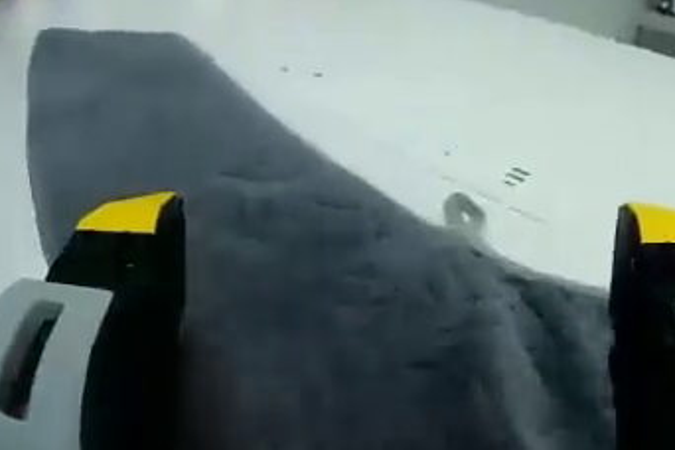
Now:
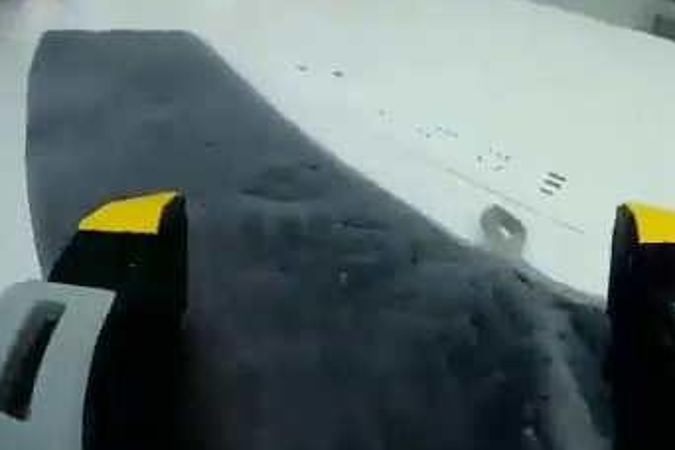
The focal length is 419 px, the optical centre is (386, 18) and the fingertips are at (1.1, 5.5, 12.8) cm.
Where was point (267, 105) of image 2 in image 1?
[256, 106]
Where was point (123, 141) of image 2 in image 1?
[118, 137]
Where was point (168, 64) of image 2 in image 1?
[159, 64]
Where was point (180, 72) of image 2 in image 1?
[171, 71]
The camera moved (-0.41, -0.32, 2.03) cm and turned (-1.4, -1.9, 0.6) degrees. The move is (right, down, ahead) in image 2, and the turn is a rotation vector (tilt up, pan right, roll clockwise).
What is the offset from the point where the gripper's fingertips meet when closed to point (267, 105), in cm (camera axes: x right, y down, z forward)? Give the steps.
Same point in image 1: (256, 106)
Lens distortion: small
Corrected for the turn = (256, 106) rotated by (1.4, 1.9, -0.6) degrees = (273, 96)
Parallax in y = 96 - 105 = -9 px, too small to triangulate
Depth ~ 27.7 cm
Right of the camera ~ -8.2 cm
Down from the camera ~ 6.0 cm
From the fingertips = (right, down, depth) - fingertips = (-8.2, 6.0, 27.7) - (1.1, 5.5, 12.8) = (-9.3, 0.5, 14.9) cm
Between the fingers? no
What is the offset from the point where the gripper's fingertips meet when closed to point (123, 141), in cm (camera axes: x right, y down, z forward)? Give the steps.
Same point in image 1: (118, 137)
Lens distortion: too large to triangulate
Depth ~ 20.1 cm
Right of the camera ~ -15.3 cm
Down from the camera ~ 7.1 cm
From the fingertips = (right, down, depth) - fingertips = (-15.3, 7.1, 20.1) - (1.1, 5.5, 12.8) = (-16.4, 1.6, 7.3) cm
Between the fingers? no
